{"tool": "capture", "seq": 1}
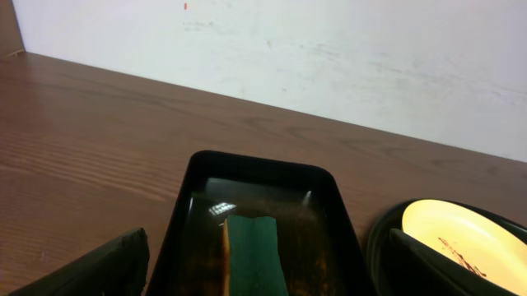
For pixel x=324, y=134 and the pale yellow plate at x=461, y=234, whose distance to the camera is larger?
Pixel x=324, y=134
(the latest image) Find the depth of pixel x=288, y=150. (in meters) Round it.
0.46 m
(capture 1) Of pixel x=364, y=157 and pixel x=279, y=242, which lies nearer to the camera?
Pixel x=279, y=242
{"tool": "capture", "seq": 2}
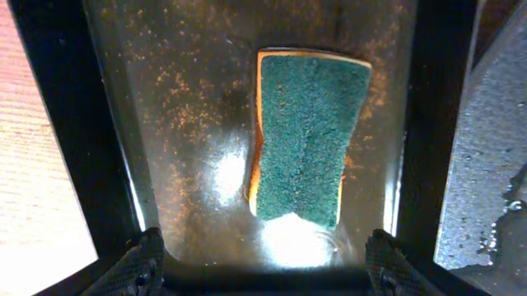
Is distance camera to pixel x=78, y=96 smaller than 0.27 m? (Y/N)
Y
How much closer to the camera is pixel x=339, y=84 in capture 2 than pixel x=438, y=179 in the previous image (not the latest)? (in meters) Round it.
0.37 m
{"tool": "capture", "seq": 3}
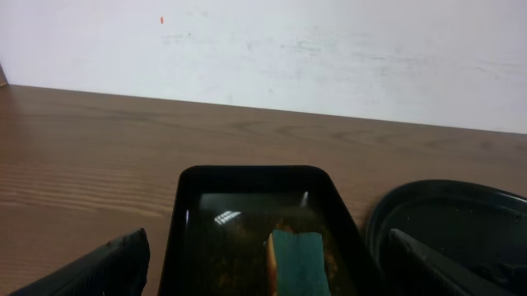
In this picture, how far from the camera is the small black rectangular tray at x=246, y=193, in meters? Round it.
0.35 m
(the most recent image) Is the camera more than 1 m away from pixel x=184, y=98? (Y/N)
N
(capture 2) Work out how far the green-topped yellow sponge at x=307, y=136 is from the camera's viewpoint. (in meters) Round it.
0.13 m
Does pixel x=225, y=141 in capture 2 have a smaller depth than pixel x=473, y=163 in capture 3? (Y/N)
Y
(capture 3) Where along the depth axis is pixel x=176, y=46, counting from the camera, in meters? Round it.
0.54 m
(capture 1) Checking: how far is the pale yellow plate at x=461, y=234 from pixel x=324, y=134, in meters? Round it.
0.28 m
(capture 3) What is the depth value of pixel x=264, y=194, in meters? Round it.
0.36 m
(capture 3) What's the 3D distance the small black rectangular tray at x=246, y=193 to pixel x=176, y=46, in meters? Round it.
0.36 m
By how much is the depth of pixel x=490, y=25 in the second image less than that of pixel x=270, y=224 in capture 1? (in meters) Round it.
0.15 m
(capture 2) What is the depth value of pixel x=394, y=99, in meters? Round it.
0.15 m
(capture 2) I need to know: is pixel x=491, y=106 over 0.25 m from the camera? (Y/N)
N
